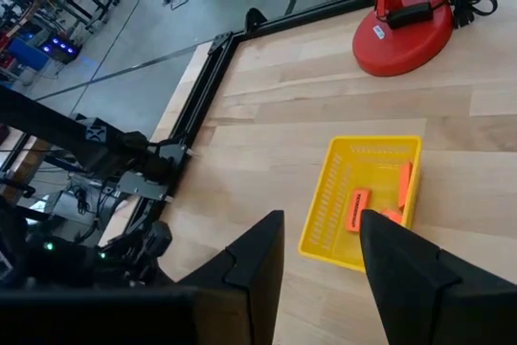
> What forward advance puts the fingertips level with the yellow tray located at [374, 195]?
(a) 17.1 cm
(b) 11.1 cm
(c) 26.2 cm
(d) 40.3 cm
(c)
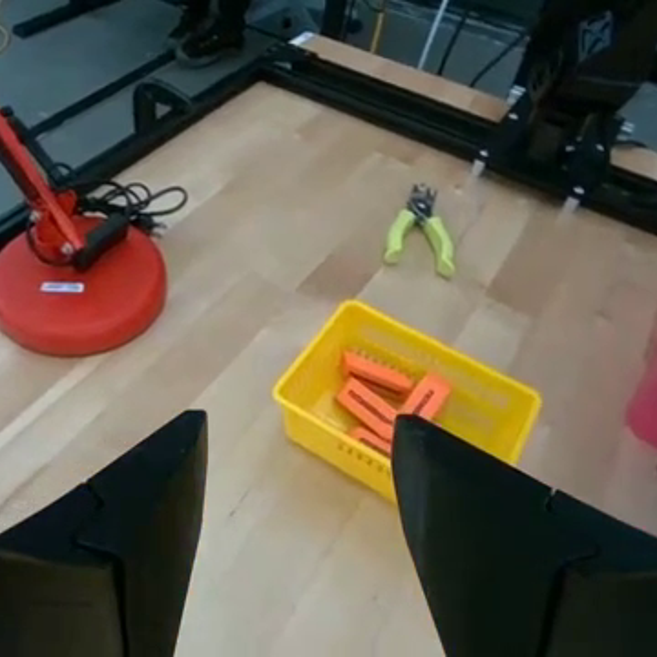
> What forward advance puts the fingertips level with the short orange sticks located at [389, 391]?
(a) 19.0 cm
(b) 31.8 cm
(b)
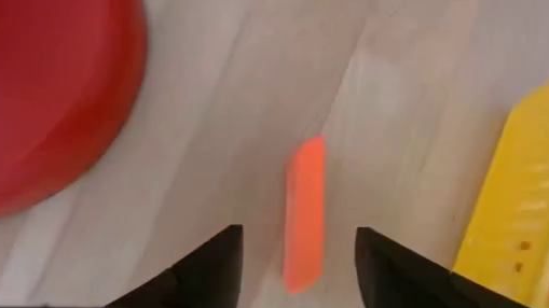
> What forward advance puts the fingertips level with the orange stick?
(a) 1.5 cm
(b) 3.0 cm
(b)
